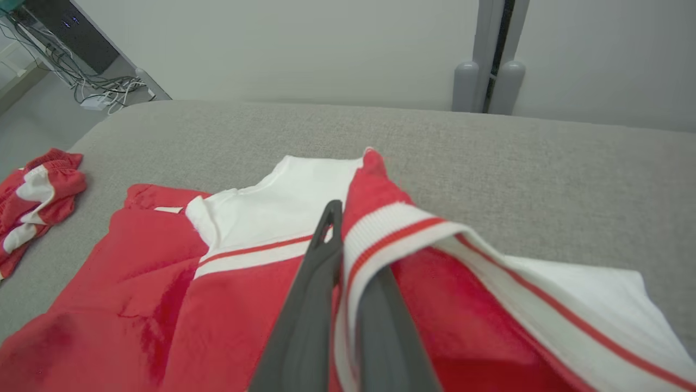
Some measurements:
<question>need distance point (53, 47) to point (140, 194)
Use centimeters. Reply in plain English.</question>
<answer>Around 197.1 cm, point to point.</answer>
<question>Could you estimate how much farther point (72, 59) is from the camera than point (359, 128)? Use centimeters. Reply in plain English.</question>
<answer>Around 112.1 cm, I think.</answer>
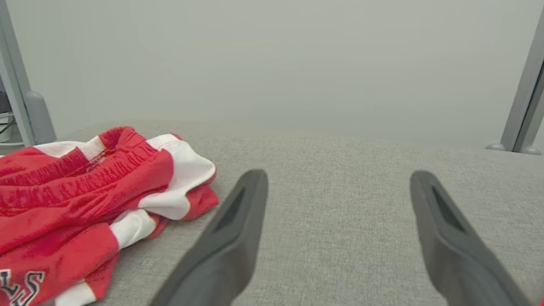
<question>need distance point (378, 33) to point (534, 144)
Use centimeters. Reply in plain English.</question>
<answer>Around 37.5 cm, point to point.</answer>
